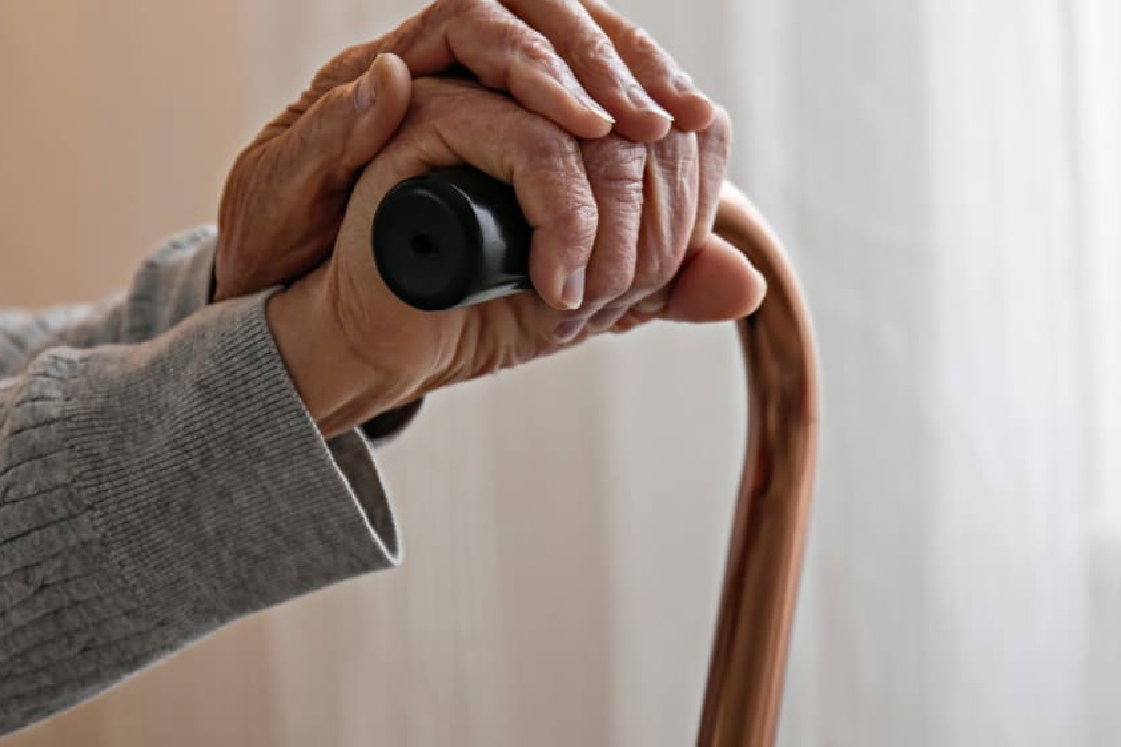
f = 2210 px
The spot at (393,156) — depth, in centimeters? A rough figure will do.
Approximately 65cm.
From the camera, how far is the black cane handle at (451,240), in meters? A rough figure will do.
Approximately 0.58m.
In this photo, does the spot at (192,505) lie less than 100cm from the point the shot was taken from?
Yes.
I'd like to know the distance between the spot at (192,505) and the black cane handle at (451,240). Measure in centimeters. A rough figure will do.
Approximately 17cm.
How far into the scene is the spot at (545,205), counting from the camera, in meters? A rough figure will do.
Approximately 0.61m.
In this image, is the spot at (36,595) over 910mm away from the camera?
No.
